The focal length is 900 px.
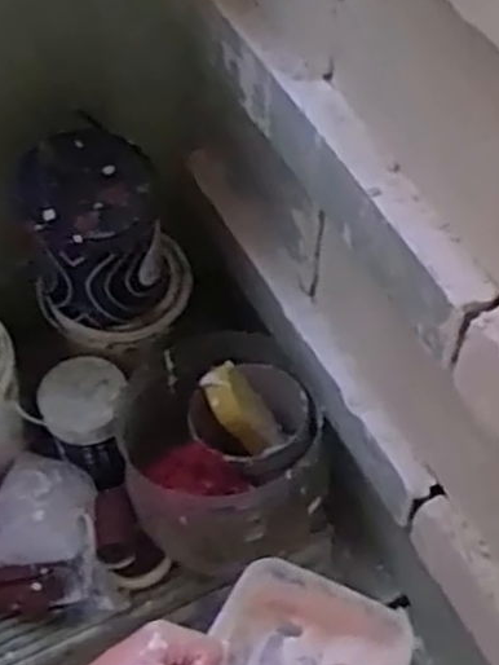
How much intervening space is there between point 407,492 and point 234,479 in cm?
20.6

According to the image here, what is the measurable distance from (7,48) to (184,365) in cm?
43.8

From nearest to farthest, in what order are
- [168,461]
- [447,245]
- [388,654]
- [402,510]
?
1. [388,654]
2. [447,245]
3. [402,510]
4. [168,461]

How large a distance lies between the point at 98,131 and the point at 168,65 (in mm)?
169

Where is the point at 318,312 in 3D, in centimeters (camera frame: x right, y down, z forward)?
(7.9, -2.1, 103.8)

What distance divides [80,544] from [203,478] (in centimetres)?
17.2

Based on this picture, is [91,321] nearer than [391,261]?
No

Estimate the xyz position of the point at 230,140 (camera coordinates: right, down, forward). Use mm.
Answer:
(-21, -237, 1192)

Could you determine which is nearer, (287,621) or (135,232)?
(287,621)

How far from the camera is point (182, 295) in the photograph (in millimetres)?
1128

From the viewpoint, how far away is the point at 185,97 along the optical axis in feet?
3.83

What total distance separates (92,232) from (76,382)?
0.717ft

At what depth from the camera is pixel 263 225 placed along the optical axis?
3.578ft

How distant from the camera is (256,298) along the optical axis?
1.09 m

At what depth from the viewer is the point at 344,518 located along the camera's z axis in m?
1.12

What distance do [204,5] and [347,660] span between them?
29.82 inches

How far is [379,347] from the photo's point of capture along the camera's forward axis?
99.2 cm

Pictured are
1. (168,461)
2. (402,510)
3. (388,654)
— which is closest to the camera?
(388,654)

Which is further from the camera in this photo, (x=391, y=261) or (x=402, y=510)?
(x=402, y=510)

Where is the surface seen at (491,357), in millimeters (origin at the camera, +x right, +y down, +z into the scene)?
(184, 19, 679)

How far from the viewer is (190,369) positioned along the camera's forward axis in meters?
1.10

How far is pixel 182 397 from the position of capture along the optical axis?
1103 mm

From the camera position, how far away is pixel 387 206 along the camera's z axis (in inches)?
30.18
